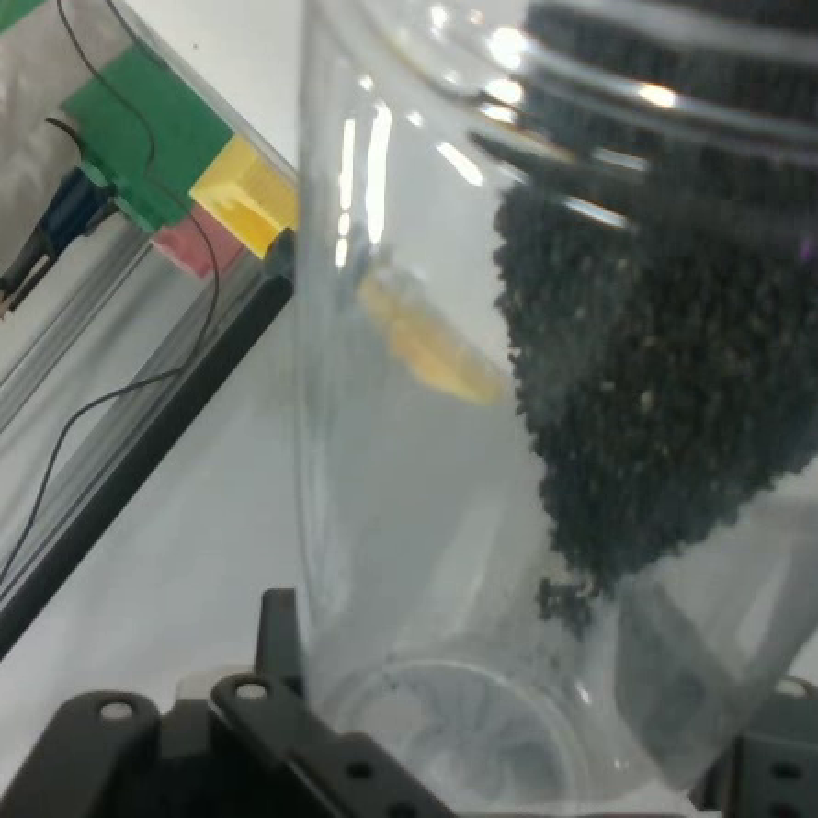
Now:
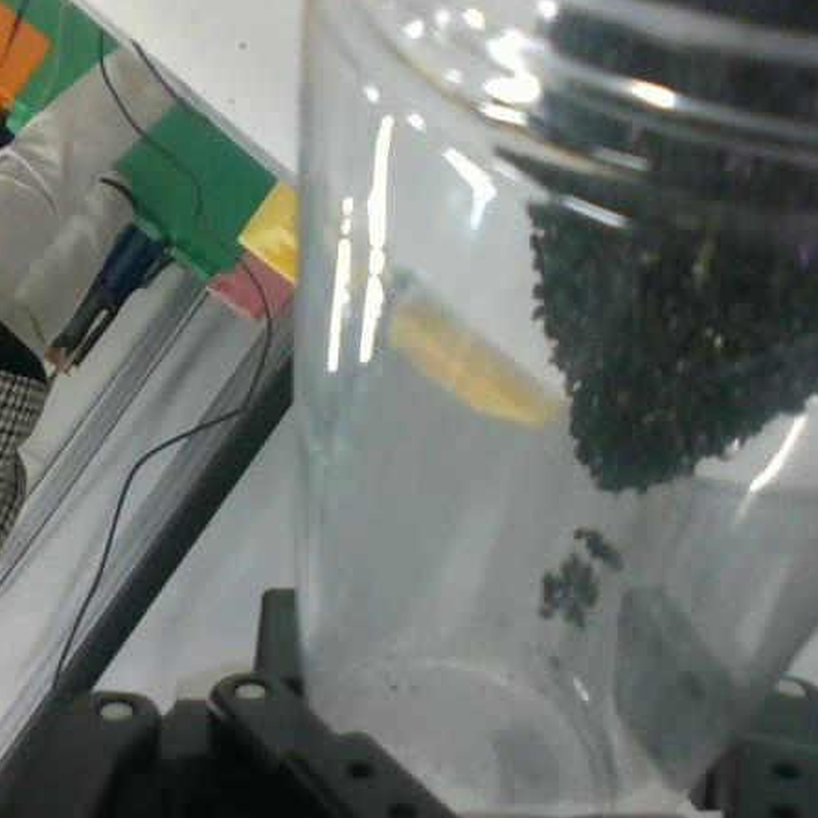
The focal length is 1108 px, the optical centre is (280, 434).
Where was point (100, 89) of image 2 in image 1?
[53, 23]
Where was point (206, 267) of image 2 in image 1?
[151, 219]
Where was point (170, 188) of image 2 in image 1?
[119, 134]
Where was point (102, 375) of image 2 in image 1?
[37, 323]
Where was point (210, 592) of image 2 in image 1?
[137, 549]
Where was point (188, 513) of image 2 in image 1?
[123, 471]
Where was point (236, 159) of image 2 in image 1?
[189, 109]
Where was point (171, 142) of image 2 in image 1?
[125, 84]
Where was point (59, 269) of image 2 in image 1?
[0, 209]
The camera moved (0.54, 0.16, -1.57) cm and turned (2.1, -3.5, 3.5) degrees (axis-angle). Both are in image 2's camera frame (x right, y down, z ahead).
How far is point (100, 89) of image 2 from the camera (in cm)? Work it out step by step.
Match in image 1: (53, 23)
Lens distortion: small
Corrected for the turn = (53, 23) rotated by (-2.1, 3.5, -3.5) degrees = (102, 85)
Parallax in y = 85 − 89 = -4 px, too small to triangulate
Depth by eye ≈ 177.7 cm
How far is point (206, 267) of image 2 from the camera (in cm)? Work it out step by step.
Match in image 1: (151, 219)
Lens distortion: small
Corrected for the turn = (151, 219) rotated by (-2.1, 3.5, -3.5) degrees = (208, 268)
Parallax in x = 208 − 206 = 2 px, too small to triangulate
Depth by eye ≈ 212.5 cm
